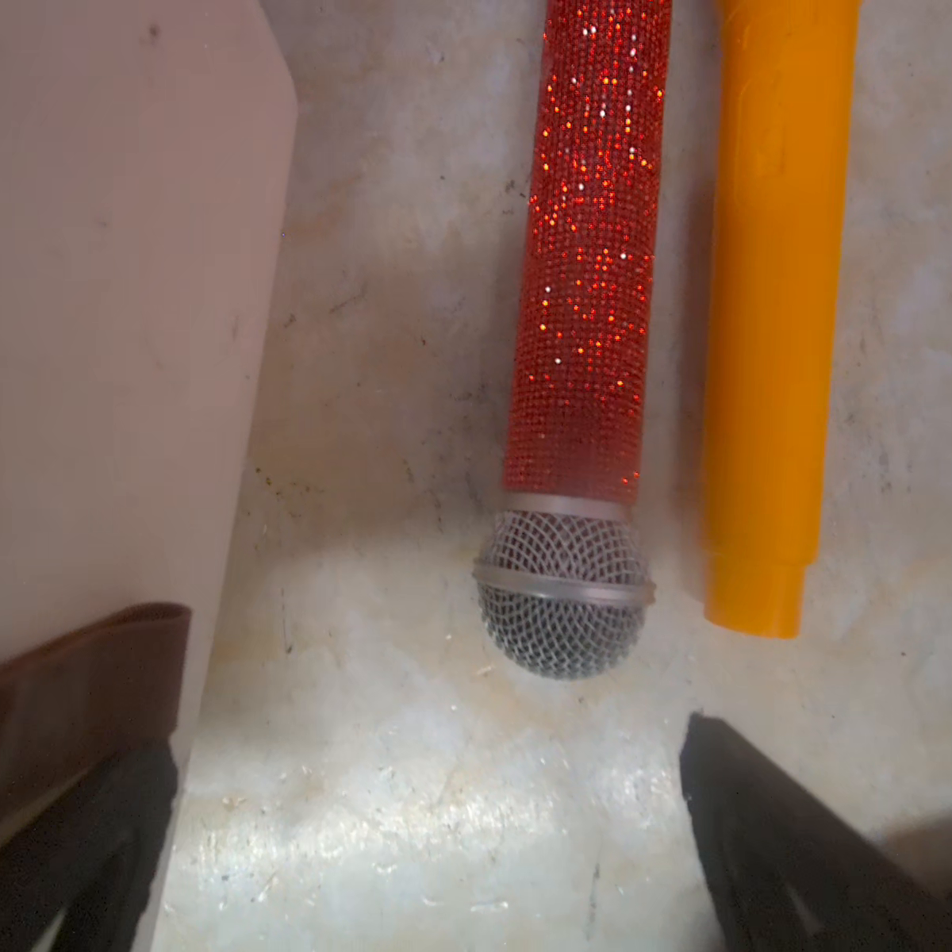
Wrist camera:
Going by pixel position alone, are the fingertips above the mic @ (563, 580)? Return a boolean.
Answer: false
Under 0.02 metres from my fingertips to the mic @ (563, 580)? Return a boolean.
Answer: false
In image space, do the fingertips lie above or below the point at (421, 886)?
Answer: above
